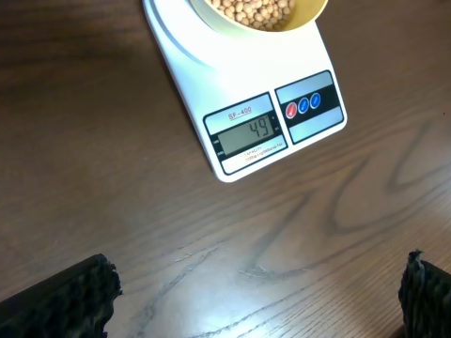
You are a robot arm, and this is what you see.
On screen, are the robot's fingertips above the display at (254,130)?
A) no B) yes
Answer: A)
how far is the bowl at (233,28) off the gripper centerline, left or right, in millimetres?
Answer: Left: 20 millimetres
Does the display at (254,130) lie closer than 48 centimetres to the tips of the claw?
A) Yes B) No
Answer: A)
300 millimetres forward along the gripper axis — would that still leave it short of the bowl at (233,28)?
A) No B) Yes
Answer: A)
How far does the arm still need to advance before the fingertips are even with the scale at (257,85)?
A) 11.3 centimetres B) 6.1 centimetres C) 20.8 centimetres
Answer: C)
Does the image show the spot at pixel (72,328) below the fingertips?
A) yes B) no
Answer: A)
